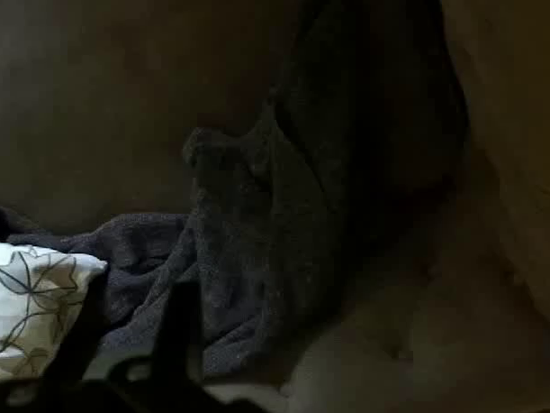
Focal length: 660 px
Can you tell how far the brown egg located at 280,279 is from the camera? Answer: I'd need a view that shows the brown egg, and this one doesn't.
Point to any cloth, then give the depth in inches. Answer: 256,239, 35.2 inches
